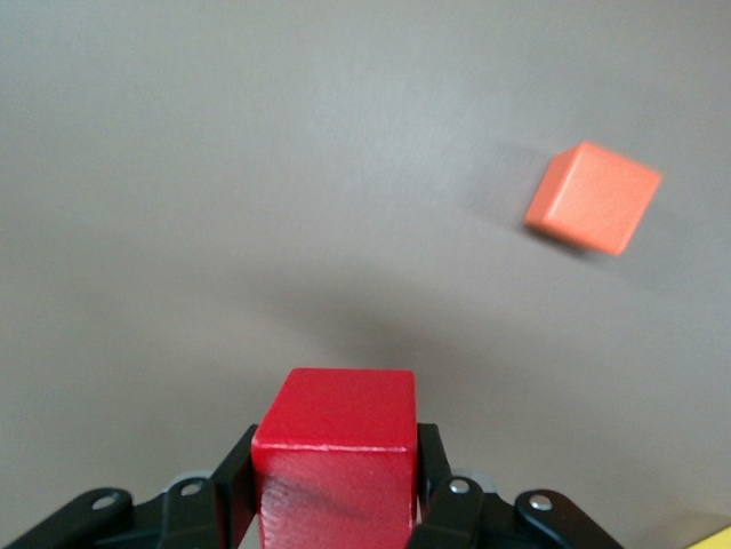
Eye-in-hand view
**Question:** The red block at pixel (335,458) is how far from the camera (mm)?
**Answer:** 127 millimeters.

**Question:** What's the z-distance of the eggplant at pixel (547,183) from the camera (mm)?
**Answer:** I'd need a view that shows the eggplant, and this one doesn't.

